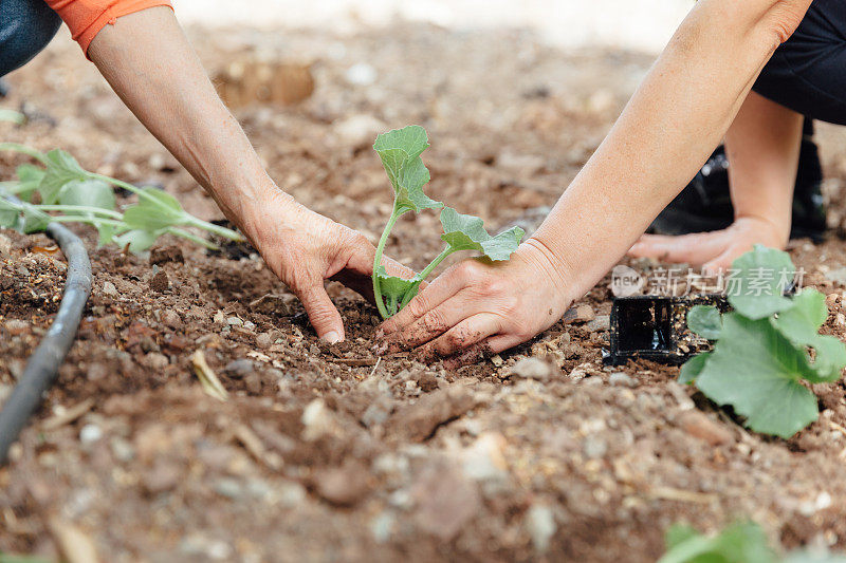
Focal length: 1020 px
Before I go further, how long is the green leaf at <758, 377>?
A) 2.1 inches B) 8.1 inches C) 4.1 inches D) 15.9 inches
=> C
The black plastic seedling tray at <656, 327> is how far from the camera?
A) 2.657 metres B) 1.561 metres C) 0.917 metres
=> C
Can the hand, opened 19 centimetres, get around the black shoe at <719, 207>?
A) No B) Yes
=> B
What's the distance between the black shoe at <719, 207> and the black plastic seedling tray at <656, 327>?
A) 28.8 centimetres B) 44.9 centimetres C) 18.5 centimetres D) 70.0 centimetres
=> B
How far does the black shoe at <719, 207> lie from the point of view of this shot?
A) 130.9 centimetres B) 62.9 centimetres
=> A
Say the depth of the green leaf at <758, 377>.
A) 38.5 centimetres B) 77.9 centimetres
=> B
